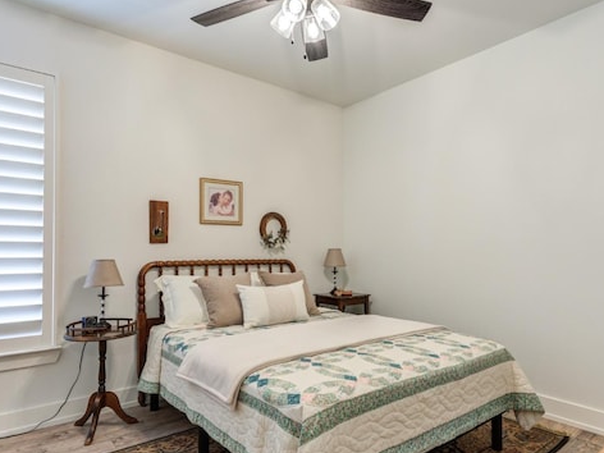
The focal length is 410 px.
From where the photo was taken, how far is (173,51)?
11.9 ft

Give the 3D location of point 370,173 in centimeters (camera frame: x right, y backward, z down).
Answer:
(76, -445, -58)

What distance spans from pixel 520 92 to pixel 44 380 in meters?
4.15

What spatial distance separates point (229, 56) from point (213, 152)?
85 centimetres

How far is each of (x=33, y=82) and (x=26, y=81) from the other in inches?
1.7

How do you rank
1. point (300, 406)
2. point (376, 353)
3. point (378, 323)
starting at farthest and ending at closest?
point (378, 323) > point (376, 353) > point (300, 406)

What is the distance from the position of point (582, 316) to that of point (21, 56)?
14.2 ft

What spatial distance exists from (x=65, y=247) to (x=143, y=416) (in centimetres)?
137

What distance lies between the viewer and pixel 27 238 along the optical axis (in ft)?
9.52

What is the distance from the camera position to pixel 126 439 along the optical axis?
2714mm

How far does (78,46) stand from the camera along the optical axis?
10.5 feet

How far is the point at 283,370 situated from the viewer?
200 cm

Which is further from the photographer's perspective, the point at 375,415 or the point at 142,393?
the point at 142,393

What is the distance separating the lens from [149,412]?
315 centimetres

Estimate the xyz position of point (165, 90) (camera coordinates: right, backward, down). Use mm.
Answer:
(-1150, -3596, -1159)

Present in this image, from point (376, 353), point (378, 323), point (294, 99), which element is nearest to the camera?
point (376, 353)

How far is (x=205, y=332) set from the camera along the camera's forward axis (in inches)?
117

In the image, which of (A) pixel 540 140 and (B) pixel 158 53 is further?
(B) pixel 158 53

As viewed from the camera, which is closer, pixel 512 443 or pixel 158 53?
pixel 512 443

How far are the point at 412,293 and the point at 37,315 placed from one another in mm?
3072

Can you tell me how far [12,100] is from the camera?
2.92 metres

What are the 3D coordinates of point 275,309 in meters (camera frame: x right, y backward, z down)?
(-0.19, -3.13, 0.64)

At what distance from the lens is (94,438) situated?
273cm
